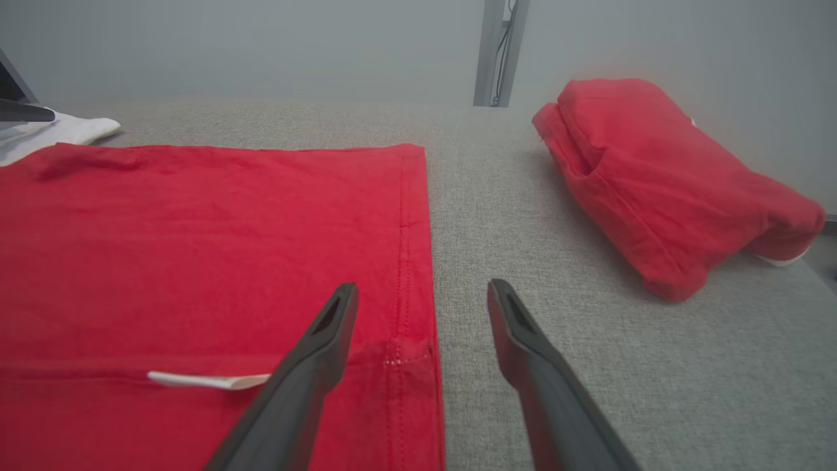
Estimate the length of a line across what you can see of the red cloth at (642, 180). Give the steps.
Real span ≈ 14.2 cm
Edge pixels: (543, 108), (738, 250)
Span in pixels = √((738 - 543)² + (250 - 108)²) = 241 px
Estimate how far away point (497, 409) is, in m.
0.130
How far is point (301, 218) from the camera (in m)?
0.198
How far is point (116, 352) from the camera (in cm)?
13.6
